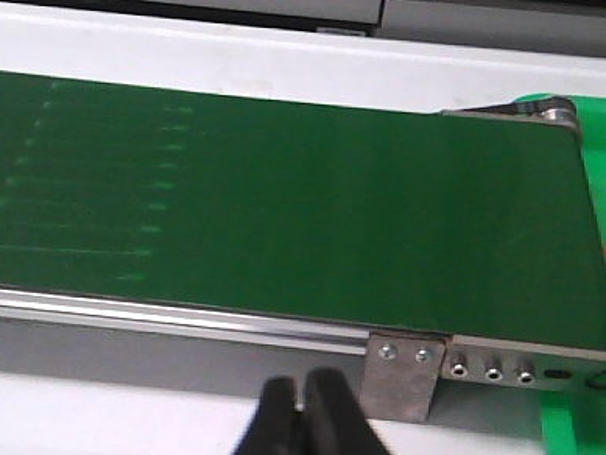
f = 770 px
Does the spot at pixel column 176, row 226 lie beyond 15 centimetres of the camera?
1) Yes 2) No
1
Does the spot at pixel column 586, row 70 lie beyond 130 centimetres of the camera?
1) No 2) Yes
1
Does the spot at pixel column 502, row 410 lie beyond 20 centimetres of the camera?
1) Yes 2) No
1
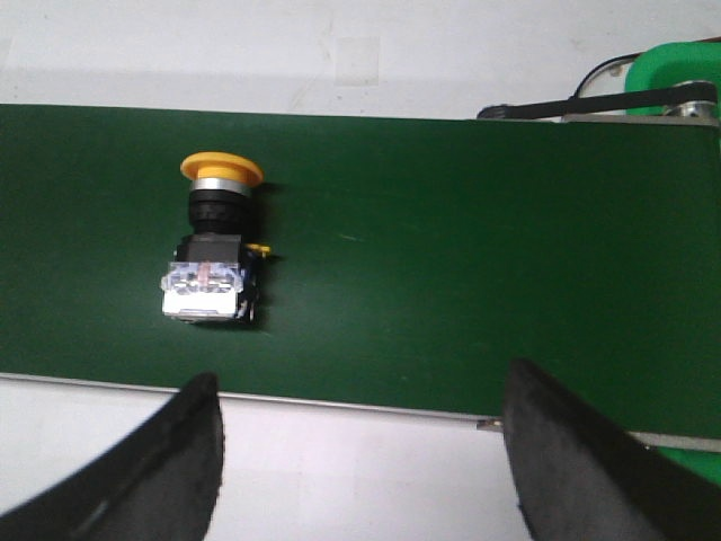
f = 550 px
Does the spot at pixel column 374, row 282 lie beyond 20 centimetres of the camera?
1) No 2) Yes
2
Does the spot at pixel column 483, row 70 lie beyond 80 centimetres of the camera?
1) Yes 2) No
2
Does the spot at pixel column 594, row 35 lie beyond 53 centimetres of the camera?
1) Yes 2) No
2
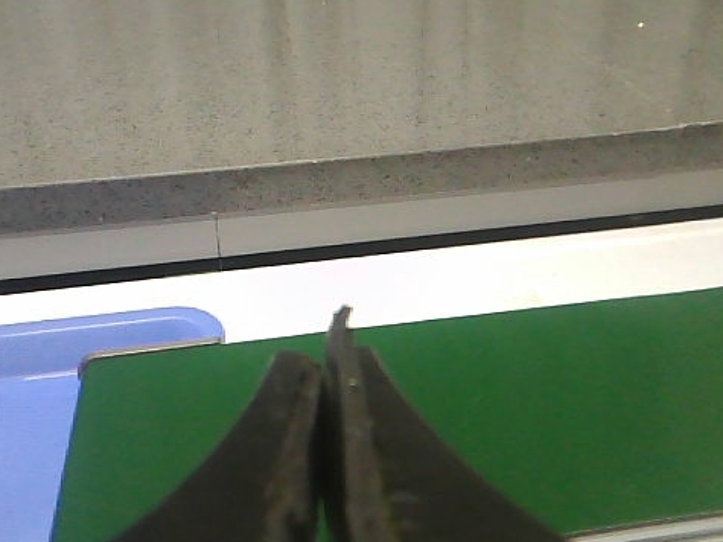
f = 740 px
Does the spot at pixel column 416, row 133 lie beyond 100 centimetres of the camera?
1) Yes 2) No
2
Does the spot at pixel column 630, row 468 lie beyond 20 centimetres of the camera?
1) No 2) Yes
2
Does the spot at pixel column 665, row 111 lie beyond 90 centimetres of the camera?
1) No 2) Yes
1
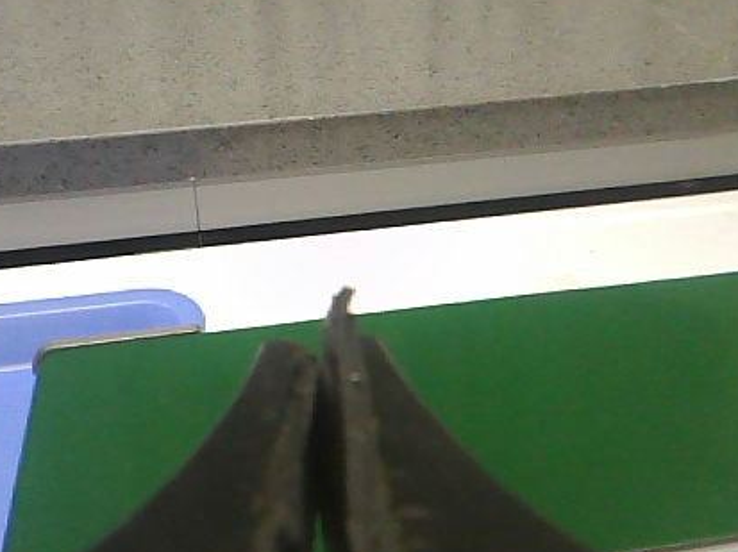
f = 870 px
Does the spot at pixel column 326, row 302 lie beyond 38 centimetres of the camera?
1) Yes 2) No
1
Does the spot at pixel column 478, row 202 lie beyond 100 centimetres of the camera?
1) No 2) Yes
1
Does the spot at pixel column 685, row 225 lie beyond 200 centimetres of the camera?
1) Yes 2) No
2
